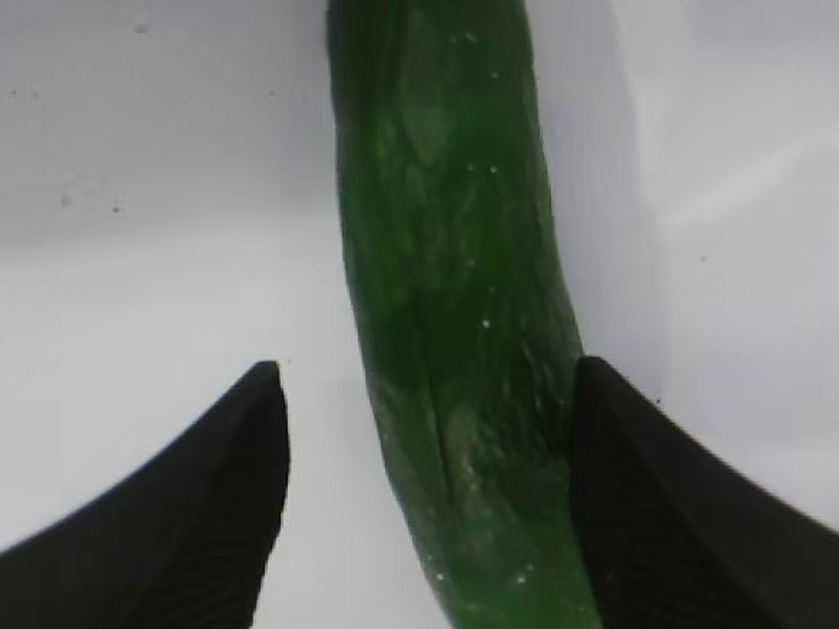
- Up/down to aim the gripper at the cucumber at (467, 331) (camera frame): up
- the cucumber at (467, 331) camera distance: 12cm
